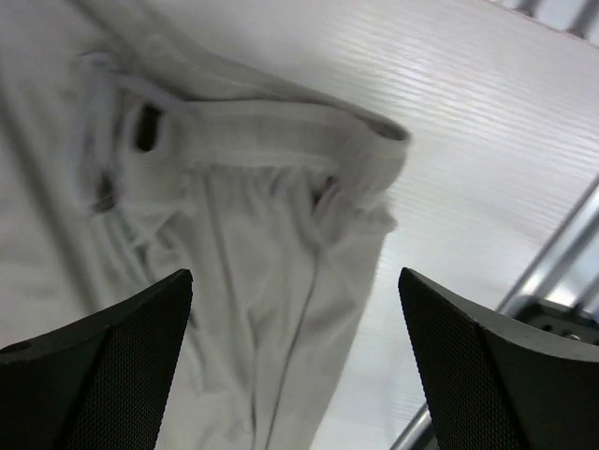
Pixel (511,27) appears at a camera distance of 16.3 cm.
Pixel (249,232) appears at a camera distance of 21.1 cm.
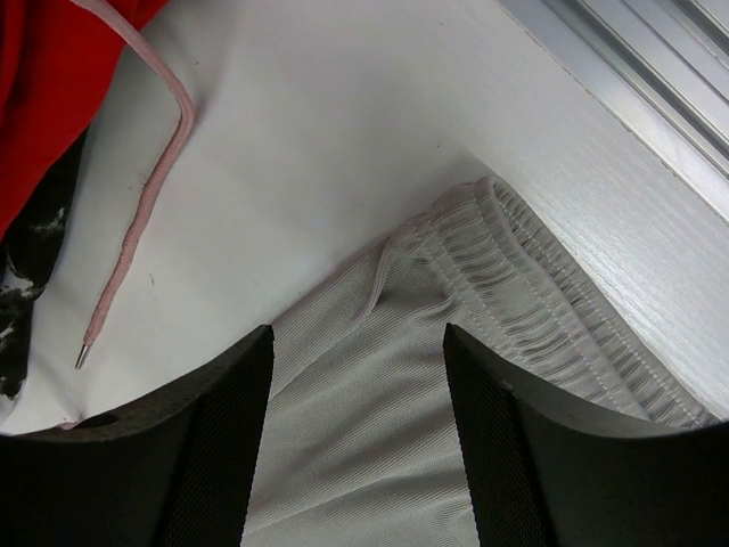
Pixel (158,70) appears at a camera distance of 15.0 cm.
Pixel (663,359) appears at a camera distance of 17.6 cm.
